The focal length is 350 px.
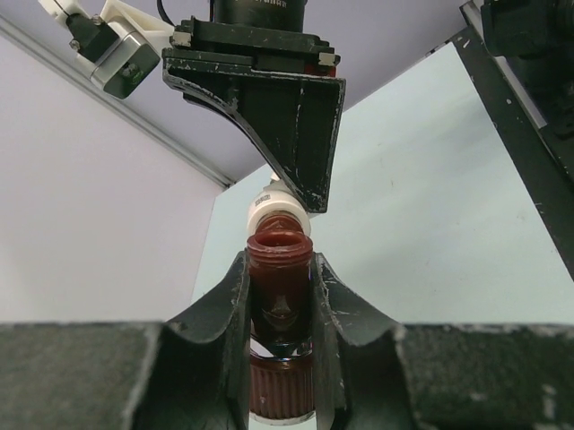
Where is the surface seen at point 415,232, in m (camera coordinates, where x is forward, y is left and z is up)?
(0.489, -0.175, -0.021)

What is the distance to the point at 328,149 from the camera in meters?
0.213

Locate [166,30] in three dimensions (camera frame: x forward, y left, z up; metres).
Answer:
(0.205, 0.073, 0.110)

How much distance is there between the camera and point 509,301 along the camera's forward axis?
14.36 inches

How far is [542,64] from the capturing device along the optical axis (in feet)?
1.366

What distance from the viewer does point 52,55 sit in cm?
77.1

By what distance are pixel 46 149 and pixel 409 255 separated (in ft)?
2.364

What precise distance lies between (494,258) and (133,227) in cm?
70.3

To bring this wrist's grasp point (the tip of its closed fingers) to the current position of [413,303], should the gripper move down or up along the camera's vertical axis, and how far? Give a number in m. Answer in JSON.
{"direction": "down", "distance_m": 0.090}

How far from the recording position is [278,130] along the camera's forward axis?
20.7 centimetres

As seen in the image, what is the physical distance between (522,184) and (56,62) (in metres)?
0.928

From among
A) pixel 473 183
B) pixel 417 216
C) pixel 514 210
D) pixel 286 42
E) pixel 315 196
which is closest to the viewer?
pixel 286 42

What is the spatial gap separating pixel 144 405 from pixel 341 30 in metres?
0.797

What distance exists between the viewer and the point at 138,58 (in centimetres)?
21.5

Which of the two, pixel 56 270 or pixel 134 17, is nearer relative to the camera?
pixel 134 17

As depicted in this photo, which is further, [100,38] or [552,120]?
[552,120]

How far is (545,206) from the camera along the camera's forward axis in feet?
1.271

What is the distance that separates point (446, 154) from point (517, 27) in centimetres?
18.4

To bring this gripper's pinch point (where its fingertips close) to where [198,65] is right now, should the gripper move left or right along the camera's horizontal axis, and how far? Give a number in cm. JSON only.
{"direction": "left", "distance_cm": 4.7}

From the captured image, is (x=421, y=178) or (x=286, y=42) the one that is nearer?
(x=286, y=42)

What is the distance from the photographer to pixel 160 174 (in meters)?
0.905

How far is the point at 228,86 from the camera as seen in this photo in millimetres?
195

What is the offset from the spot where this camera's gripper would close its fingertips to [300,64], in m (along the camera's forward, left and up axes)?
(0.048, -0.008, 0.104)

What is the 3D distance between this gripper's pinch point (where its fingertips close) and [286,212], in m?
0.056

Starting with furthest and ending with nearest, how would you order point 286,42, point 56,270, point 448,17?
point 448,17 > point 56,270 > point 286,42

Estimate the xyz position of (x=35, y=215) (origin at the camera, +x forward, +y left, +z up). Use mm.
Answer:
(640, 470, 4)

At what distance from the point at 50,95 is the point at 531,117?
2.950 ft
